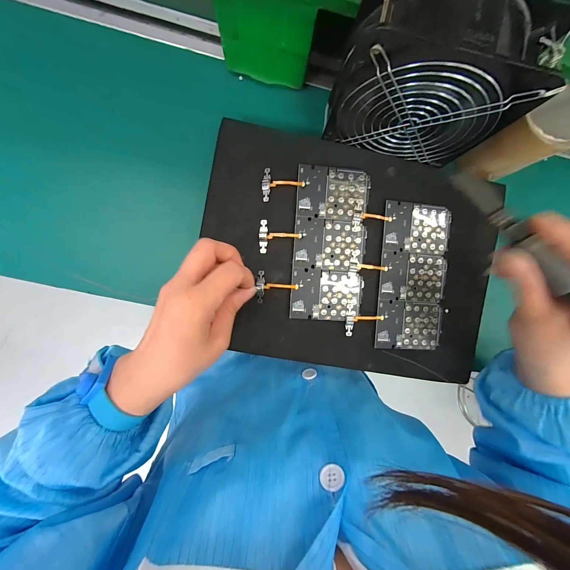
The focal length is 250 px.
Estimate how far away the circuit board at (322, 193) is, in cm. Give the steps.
Opposite edges: (260, 185), (368, 196)
Real size ≈ 11.9 cm
Size in the image = √((368 - 260)² + (196 - 185)²) = 109 px
Depth = focal length · real size / size in the image = 250 · 11.9 / 109 = 27.3 cm
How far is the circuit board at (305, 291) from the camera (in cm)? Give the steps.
Opposite edges: (257, 291), (362, 296)
Real size ≈ 11.6 cm
Size in the image = √((362 - 257)² + (296 - 291)²) = 105 px
Depth = focal length · real size / size in the image = 250 · 11.6 / 105 = 27.6 cm
